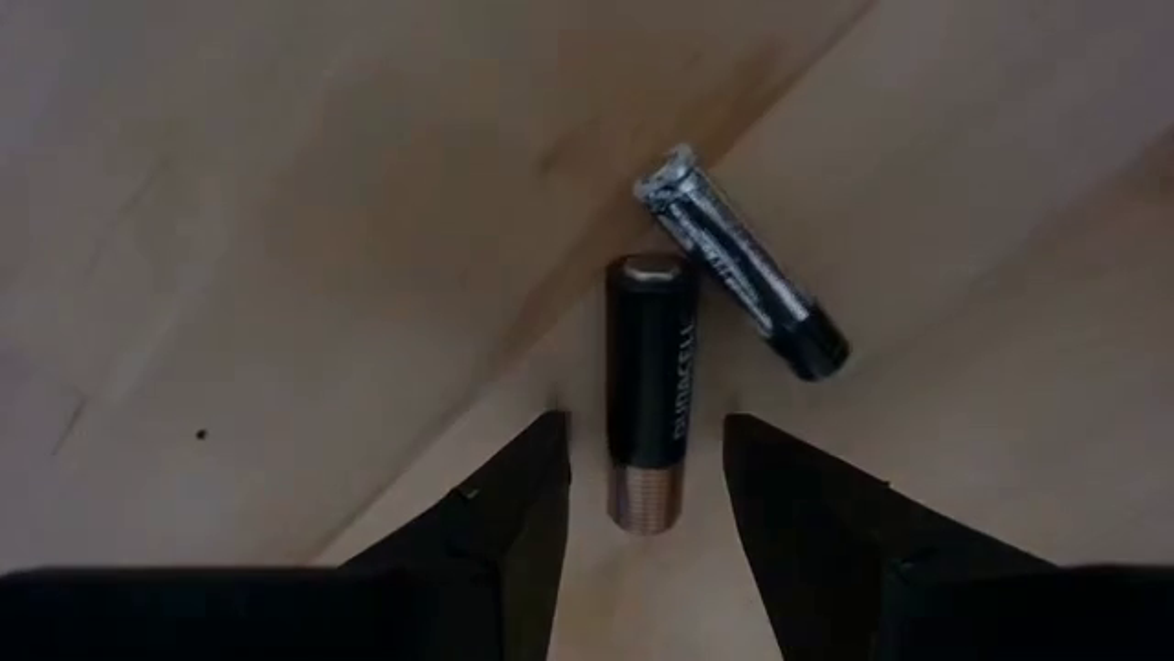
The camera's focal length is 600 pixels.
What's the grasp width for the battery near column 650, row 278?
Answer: 14 mm
